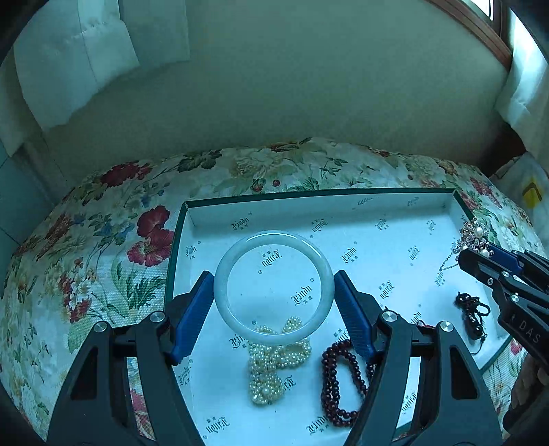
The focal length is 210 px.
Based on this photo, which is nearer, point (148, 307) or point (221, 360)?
point (221, 360)

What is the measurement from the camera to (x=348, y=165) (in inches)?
10.89

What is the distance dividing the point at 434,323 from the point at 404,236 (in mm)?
99

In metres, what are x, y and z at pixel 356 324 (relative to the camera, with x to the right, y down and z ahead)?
(0.036, 0.044, 0.079)

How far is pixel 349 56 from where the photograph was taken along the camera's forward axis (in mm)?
262

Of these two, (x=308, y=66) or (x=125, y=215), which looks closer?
(x=125, y=215)

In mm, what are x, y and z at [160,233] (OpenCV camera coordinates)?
(-132, 14, 220)

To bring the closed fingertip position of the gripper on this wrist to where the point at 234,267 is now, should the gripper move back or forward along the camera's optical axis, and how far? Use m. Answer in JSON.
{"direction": "forward", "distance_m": 0.047}

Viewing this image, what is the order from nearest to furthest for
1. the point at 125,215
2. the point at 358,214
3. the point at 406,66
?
the point at 358,214, the point at 125,215, the point at 406,66

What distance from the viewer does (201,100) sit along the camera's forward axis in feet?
0.986

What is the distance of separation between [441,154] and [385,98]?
27.1 cm

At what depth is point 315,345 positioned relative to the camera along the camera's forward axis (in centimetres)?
13.7

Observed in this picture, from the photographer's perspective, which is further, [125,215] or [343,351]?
[125,215]

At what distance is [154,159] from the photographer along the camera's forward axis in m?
0.317

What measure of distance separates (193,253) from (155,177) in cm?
17.8

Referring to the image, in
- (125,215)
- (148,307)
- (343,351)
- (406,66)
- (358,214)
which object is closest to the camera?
(343,351)

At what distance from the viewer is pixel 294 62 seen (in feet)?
0.893

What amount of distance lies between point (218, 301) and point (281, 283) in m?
0.069

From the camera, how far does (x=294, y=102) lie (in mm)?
328

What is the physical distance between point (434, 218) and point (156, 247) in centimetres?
33.5

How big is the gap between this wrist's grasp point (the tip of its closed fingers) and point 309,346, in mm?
61

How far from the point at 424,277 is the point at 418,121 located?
388 millimetres

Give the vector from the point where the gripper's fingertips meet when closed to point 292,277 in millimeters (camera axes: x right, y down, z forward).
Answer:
(15, 12, 42)

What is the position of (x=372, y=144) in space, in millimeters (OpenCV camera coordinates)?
(214, -169, 405)

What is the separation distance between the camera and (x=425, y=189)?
20.2 centimetres

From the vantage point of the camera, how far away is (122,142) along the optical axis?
1.031 ft

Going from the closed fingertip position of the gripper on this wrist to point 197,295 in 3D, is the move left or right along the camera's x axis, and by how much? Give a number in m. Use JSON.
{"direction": "left", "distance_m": 0.037}
